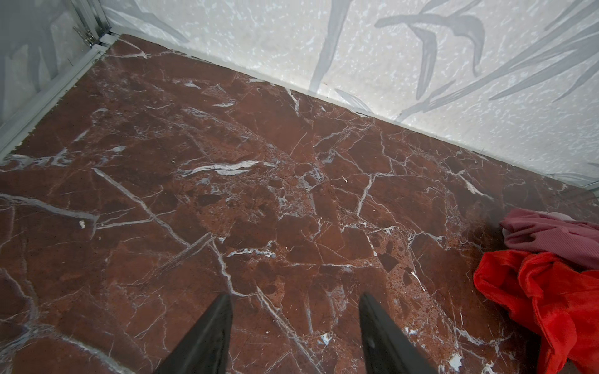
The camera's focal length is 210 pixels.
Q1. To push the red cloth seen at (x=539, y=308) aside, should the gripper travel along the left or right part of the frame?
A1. right

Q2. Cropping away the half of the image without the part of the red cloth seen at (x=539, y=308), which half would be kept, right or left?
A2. right

